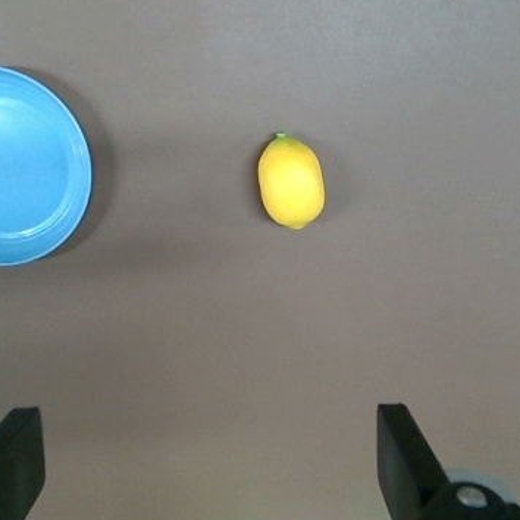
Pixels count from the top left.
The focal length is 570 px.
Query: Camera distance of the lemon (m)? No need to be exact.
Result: About 0.52 m
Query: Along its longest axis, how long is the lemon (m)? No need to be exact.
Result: About 0.09 m
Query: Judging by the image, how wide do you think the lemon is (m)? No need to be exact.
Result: About 0.06 m
